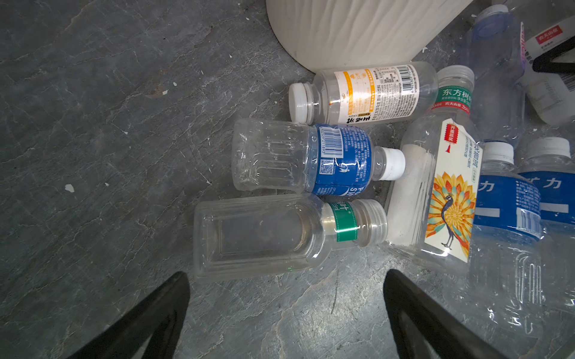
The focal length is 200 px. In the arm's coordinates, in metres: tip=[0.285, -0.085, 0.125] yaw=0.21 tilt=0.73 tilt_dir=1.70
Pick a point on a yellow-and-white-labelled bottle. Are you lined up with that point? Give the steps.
Yellow-and-white-labelled bottle: at (367, 92)
Going straight down, the gripper lands at: (279, 264)
Gap right in the picture ≈ 0.082 m
Gap up in the picture ≈ 0.141 m
Picture right, in the arm's axes = (cos(yaw), sin(yaw)) = (cos(0.21), sin(0.21)) = (0.978, 0.208)
Picture up, in the arm's axes = (-sin(yaw), cos(yaw)) = (-0.208, 0.978)
Move = gap right × picture right + gap up × picture up = 0.082 × (0.978, 0.208) + 0.141 × (-0.208, 0.978) = (0.051, 0.155) m
Goal = tip + move = (0.285, -0.085) + (0.051, 0.155) = (0.336, 0.070) m
Distance to move = √(0.051² + 0.155²) = 0.163 m
Lined up (within 0.02 m)? 0.163 ≥ 0.02, so no
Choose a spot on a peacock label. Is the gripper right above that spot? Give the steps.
Peacock label: at (436, 192)
Going straight down, the gripper lands at: (279, 264)
Gap right in the picture ≈ 0.130 m
Gap up in the picture ≈ 0.051 m
Picture right, in the arm's axes = (cos(yaw), sin(yaw)) = (cos(0.21), sin(0.21)) = (0.978, 0.208)
Picture up, in the arm's axes = (-sin(yaw), cos(yaw)) = (-0.208, 0.978)
Move = gap right × picture right + gap up × picture up = 0.130 × (0.978, 0.208) + 0.051 × (-0.208, 0.978) = (0.117, 0.077) m
Goal = tip + move = (0.285, -0.085) + (0.117, 0.077) = (0.402, -0.008) m
Distance to move = √(0.117² + 0.077²) = 0.140 m
Lined up (within 0.02 m)? 0.140 ≥ 0.02, so no
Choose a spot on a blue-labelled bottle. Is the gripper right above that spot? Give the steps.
Blue-labelled bottle: at (311, 158)
Going straight down, the gripper lands at: (279, 264)
Gap right in the picture ≈ 0.026 m
Gap up in the picture ≈ 0.077 m
Picture right, in the arm's axes = (cos(yaw), sin(yaw)) = (cos(0.21), sin(0.21)) = (0.978, 0.208)
Picture up, in the arm's axes = (-sin(yaw), cos(yaw)) = (-0.208, 0.978)
Move = gap right × picture right + gap up × picture up = 0.026 × (0.978, 0.208) + 0.077 × (-0.208, 0.978) = (0.009, 0.081) m
Goal = tip + move = (0.285, -0.085) + (0.009, 0.081) = (0.294, -0.004) m
Distance to move = √(0.009² + 0.081²) = 0.081 m
Lined up (within 0.02 m)? 0.081 ≥ 0.02, so no
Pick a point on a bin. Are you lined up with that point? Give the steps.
Bin: at (358, 30)
Going straight down, the gripper lands at: (279, 264)
Gap right in the picture ≈ 0.069 m
Gap up in the picture ≈ 0.186 m
Picture right, in the arm's axes = (cos(yaw), sin(yaw)) = (cos(0.21), sin(0.21)) = (0.978, 0.208)
Picture up, in the arm's axes = (-sin(yaw), cos(yaw)) = (-0.208, 0.978)
Move = gap right × picture right + gap up × picture up = 0.069 × (0.978, 0.208) + 0.186 × (-0.208, 0.978) = (0.029, 0.196) m
Goal = tip + move = (0.285, -0.085) + (0.029, 0.196) = (0.314, 0.111) m
Distance to move = √(0.029² + 0.196²) = 0.198 m
Lined up (within 0.02 m)? 0.198 ≥ 0.02, so no
